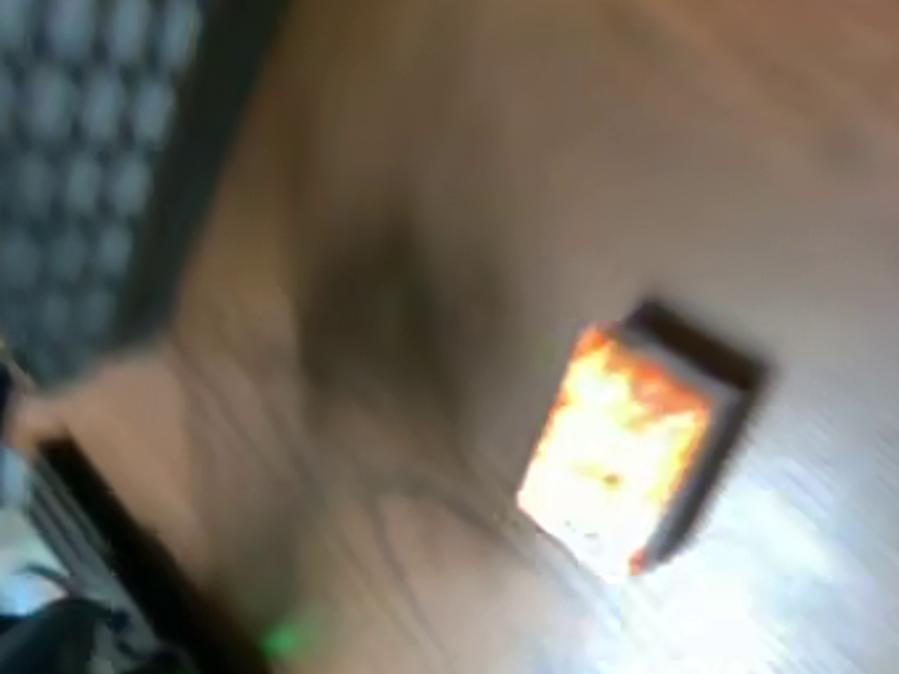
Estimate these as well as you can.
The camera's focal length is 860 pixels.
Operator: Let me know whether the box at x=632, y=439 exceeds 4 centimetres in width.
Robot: Yes.
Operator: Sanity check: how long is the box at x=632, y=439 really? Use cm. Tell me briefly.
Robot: 8.8 centimetres.
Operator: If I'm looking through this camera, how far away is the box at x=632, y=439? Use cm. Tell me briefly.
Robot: The box at x=632, y=439 sits about 27.2 centimetres away.
